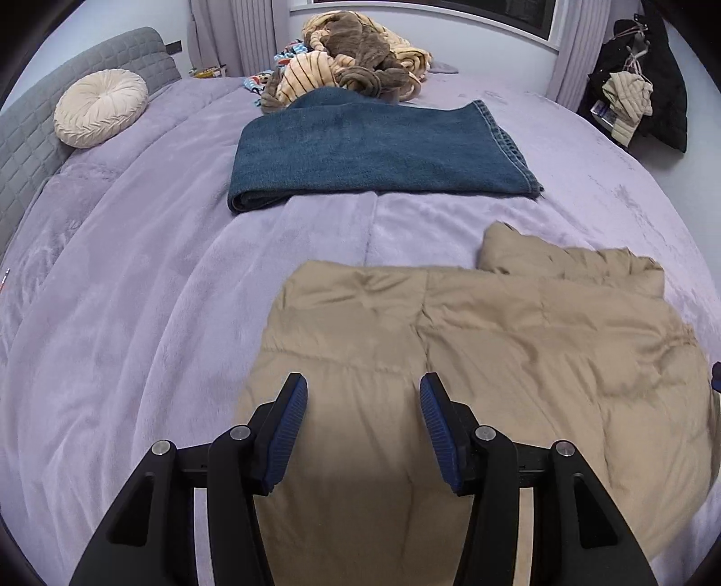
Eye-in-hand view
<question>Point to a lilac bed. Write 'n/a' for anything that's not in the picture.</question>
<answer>(135,316)</answer>
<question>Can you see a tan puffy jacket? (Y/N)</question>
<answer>Y</answer>
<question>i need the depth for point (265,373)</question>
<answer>approx. 13.8 cm</answer>
